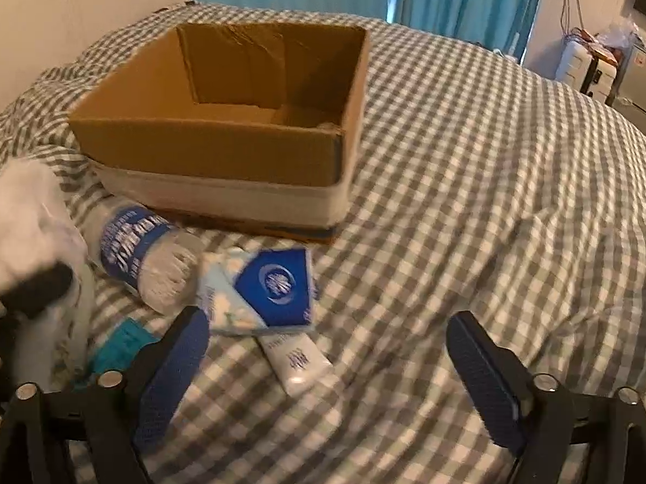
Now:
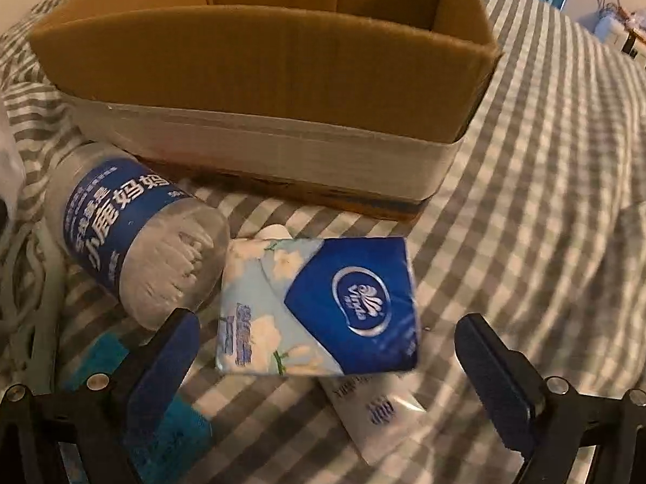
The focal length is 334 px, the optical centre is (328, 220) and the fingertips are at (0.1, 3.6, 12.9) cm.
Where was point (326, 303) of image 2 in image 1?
[257, 285]
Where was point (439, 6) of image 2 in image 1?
[353, 79]
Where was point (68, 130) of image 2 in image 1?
[92, 185]
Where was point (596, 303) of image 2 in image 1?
[477, 292]
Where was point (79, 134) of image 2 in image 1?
[101, 188]
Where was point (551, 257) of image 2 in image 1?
[440, 261]
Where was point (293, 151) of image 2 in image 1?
[242, 200]
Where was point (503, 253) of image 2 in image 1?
[395, 260]
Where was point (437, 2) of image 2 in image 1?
[353, 75]
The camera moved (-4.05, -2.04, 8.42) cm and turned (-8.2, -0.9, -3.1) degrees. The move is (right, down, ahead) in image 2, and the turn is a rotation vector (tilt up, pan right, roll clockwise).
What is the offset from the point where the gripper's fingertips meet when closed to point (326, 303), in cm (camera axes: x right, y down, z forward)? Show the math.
Match in image 1: (257, 285)
Lens distortion: small
Without the rotation = (257, 285) rotated by (8.2, 0.9, 3.1) degrees = (262, 233)
Shift in y = 233 - 303 = -70 px
Pixels from centre = 233 - 220 = 13 px
Depth = (focal length * move down - pixels from centre * move ahead) / shift = (334 * (-2.04) - 13 * 8.42) / (-70) = (-681.36 - 109.46) / (-70) = -790.82 / (-70) = 11.3 cm
Right of the camera = (x - centre x) * depth / focal length = (326 - 328) * 11.3 / 334 = -0.1 cm
Down from the camera = (y - centre y) * depth / focal length = (303 - 220) * 11.3 / 334 = 2.8 cm
Offset = (right, down, depth) - fingertips = (-0.1, 2.8, 11.3) - (0.1, 3.6, 12.9) = (-0.2, -0.8, -1.6) cm
Between the fingers? maybe
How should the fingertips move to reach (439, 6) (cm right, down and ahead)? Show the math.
Match in image 1: (353, 79)
Lens distortion: too large to triangulate
Depth by eye ≈ 20.6 cm
Right of the camera ≈ 8.4 cm
Down from the camera ≈ -16.3 cm
Offset = (right, down, depth) - fingertips = (8.4, -16.3, 20.6) - (0.1, 3.6, 12.9) = (8.3, -19.9, 7.7) cm
Between the fingers? no
